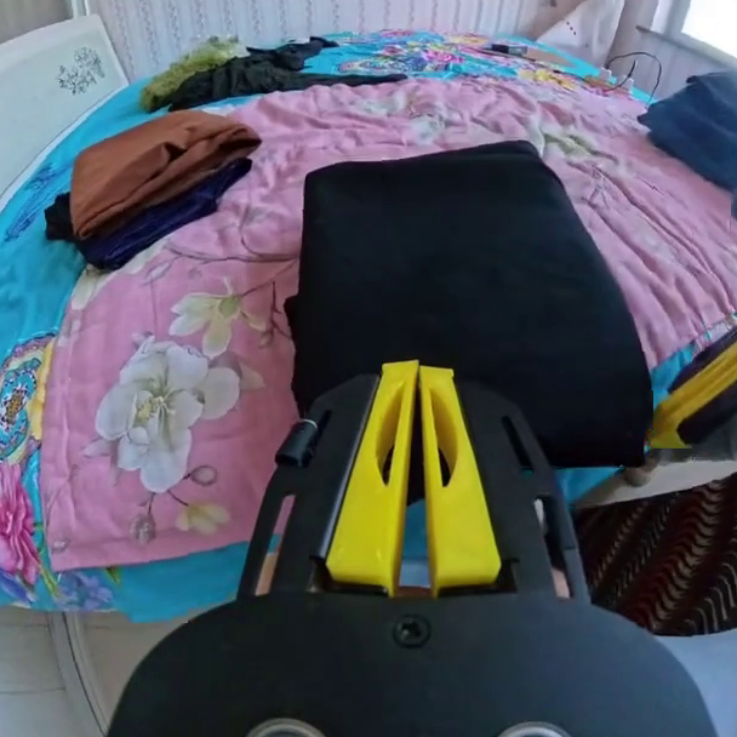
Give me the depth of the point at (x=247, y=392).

About 27.6 cm

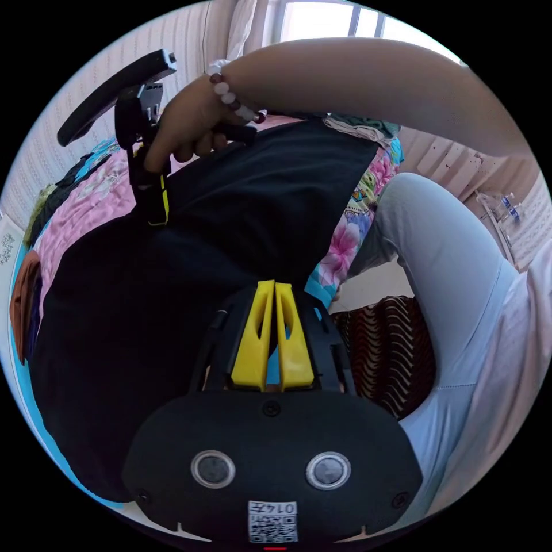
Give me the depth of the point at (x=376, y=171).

About 36.4 cm

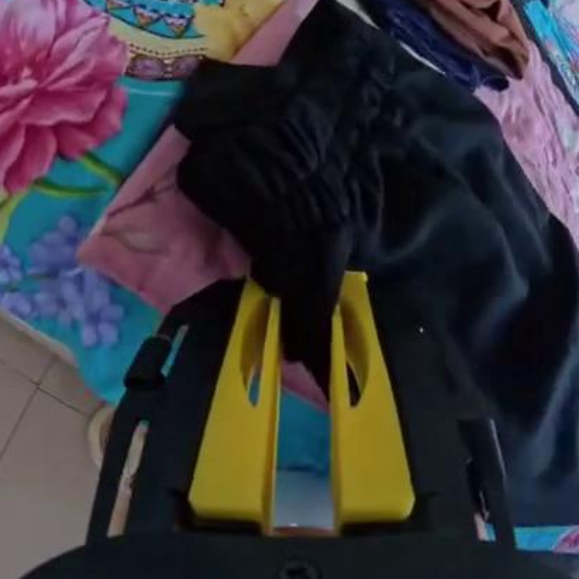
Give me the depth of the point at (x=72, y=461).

About 65.5 cm

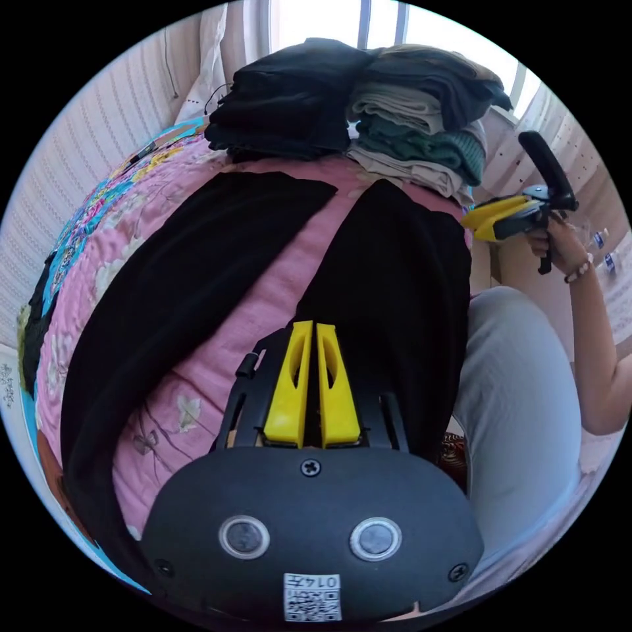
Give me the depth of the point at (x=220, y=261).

About 20.1 cm

